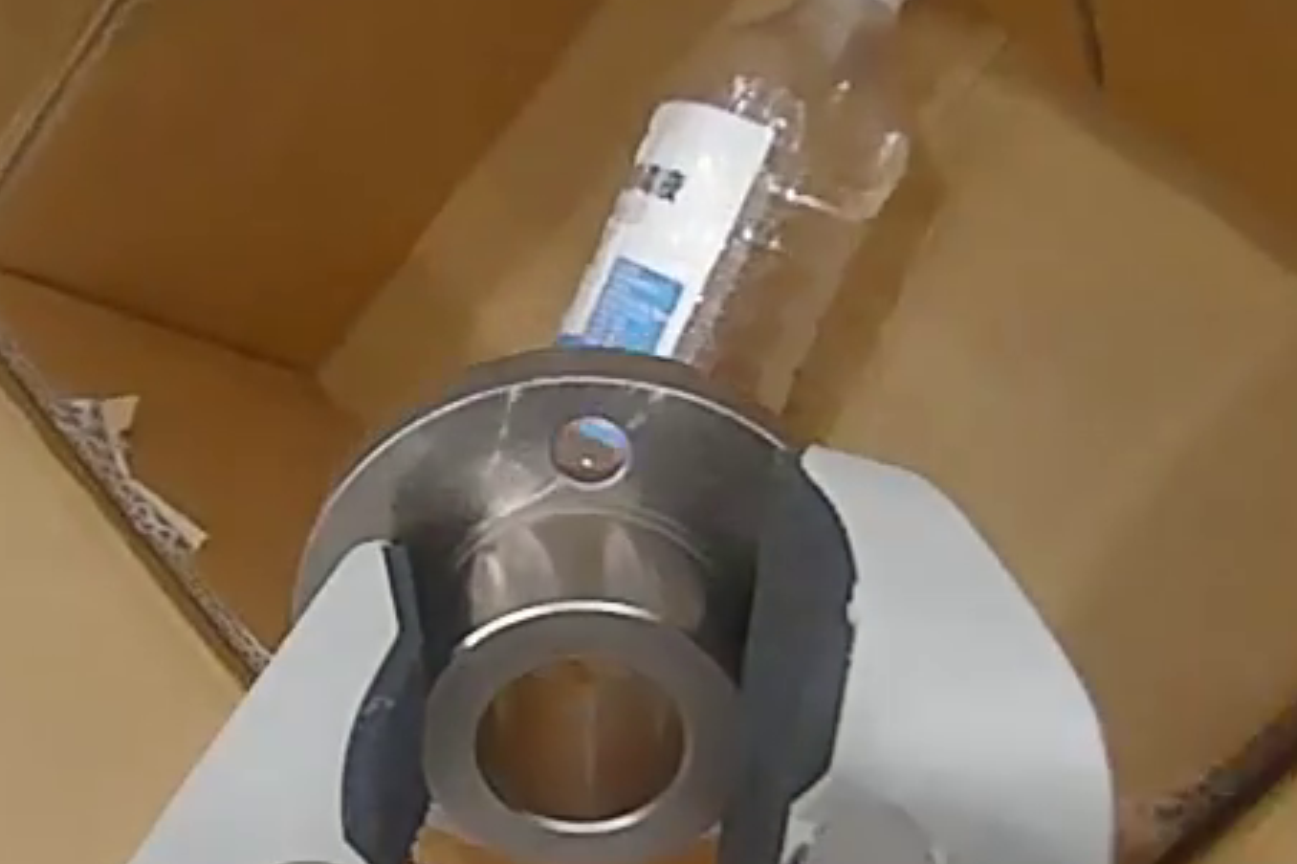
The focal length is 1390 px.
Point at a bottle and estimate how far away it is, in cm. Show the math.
Location: (770, 153)
Edge pixels: (664, 100), (888, 197)
Size in pixels = sqrt((888 - 664)**2 + (197 - 100)**2) = 244 px
Actual size ~ 7.1 cm
Depth = focal length * actual size / size in pixels = 1390 * 7.1 / 244 = 40.4 cm
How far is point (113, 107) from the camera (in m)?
0.345
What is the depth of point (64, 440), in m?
0.321
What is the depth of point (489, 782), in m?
0.132
